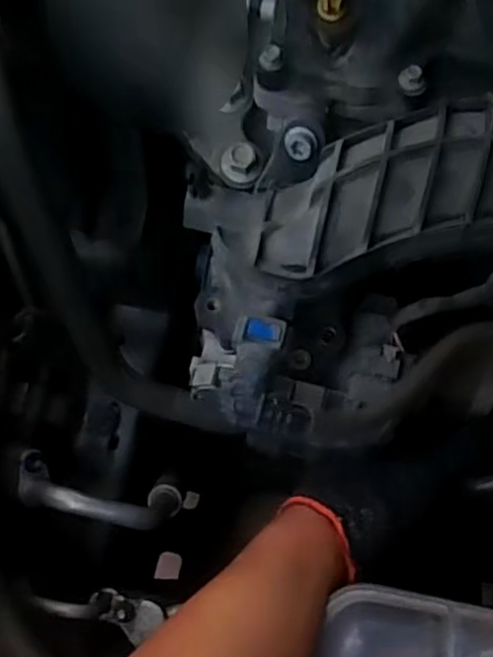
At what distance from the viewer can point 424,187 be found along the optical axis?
1.004 ft

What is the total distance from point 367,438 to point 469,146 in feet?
0.477

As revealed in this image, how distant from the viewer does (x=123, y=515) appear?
1.508 ft

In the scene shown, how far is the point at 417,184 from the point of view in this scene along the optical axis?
306 mm

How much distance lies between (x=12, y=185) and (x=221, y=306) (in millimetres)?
156

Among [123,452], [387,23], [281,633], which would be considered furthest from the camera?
[123,452]

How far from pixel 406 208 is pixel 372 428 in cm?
10.5

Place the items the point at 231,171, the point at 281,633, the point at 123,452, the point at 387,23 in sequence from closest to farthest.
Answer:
the point at 281,633 < the point at 387,23 < the point at 231,171 < the point at 123,452

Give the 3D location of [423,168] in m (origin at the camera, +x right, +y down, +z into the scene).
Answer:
(0.078, -0.070, 0.306)

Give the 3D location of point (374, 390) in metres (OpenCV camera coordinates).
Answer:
(0.063, 0.030, 0.331)

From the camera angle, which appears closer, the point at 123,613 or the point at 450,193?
the point at 450,193

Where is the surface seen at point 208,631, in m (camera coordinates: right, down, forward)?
(-0.017, 0.134, 0.294)

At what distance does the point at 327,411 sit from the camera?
33.4 cm

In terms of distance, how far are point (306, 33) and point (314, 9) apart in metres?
0.011

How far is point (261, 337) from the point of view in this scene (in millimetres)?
310

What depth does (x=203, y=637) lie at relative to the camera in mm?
291

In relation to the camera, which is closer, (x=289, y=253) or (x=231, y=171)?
(x=289, y=253)

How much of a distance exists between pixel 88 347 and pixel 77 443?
132 millimetres

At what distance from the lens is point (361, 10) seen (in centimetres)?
33.9

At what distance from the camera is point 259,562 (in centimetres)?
32.4

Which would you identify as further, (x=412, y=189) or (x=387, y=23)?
(x=387, y=23)

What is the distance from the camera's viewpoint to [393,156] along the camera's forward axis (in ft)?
1.009
